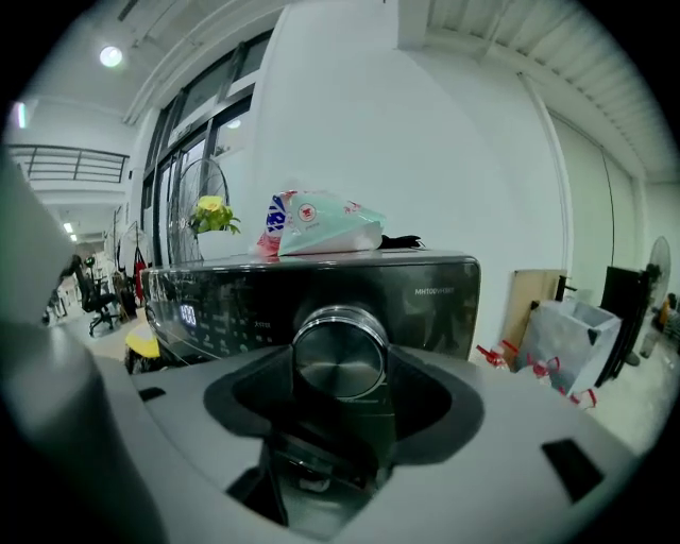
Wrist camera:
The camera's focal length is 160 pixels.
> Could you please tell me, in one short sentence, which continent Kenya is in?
Kenya is in Africa.
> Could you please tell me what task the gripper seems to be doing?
Turning an appliance's knob
> what depth is the point at 261,347 at
11.9cm
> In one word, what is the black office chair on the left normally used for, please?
Sitting
> Need depth of the point at 359,187 from the camera.
80.8cm
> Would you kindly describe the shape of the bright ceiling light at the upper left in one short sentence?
The ceiling light is round.
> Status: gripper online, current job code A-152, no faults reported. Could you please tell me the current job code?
A-152
> does the dial seen at 338,345 exceed 7cm in distance from the camera
yes
